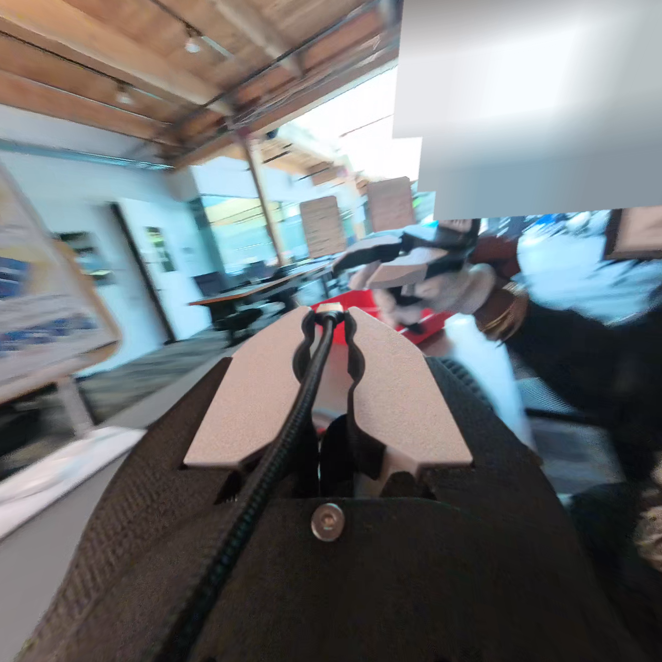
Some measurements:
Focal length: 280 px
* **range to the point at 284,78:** 154.4 in
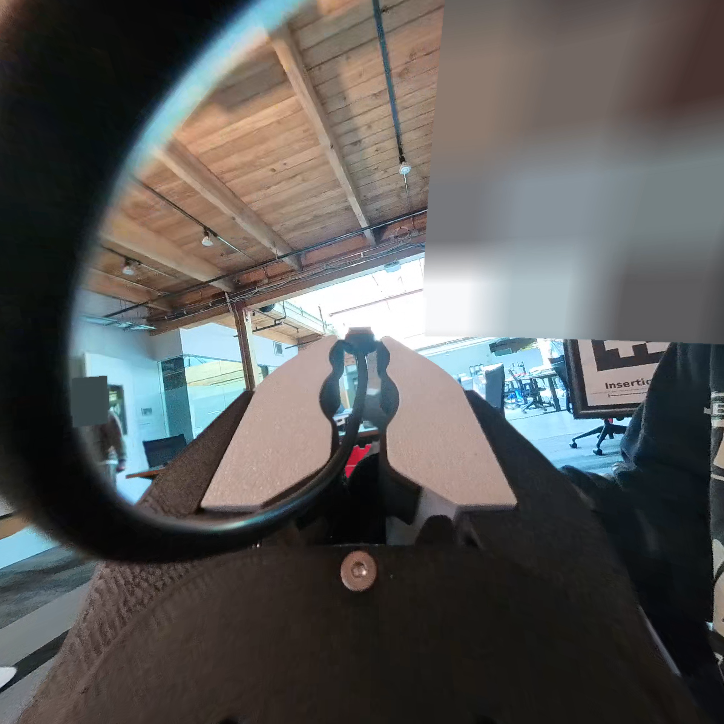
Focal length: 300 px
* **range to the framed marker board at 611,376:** 21.8 in
